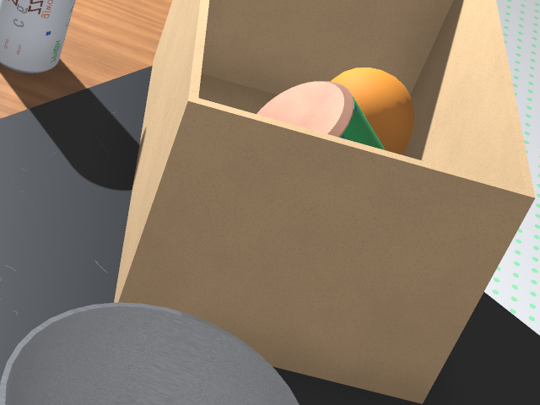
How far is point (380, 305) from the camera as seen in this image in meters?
0.861

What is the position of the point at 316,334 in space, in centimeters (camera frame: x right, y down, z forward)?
(2.8, 7.9, 87.6)

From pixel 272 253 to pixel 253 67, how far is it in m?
0.301

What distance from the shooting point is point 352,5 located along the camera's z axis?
107.5 centimetres

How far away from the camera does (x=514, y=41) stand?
3.028m

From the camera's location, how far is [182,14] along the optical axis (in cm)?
95.8

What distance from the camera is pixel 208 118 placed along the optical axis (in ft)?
2.568

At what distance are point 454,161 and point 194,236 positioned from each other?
21.3 cm

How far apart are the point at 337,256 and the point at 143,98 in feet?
0.939

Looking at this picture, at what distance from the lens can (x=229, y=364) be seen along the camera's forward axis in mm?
811

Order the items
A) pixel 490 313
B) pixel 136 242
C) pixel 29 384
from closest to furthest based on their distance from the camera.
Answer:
1. pixel 29 384
2. pixel 136 242
3. pixel 490 313

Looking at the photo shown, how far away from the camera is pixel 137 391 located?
81.5 centimetres

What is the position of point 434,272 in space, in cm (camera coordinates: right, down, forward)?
(9.5, 4.0, 84.4)

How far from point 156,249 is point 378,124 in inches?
6.78

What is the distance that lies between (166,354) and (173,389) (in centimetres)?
2.0

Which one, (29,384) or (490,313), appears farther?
(490,313)

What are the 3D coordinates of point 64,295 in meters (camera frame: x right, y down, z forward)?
(-0.124, 0.056, 0.883)

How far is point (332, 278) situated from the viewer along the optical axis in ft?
2.785

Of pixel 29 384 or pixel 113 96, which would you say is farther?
pixel 113 96

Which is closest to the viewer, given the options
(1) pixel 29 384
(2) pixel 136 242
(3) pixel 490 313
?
(1) pixel 29 384

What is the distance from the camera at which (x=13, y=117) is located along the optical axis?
39.49 inches

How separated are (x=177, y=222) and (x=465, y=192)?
0.162 m
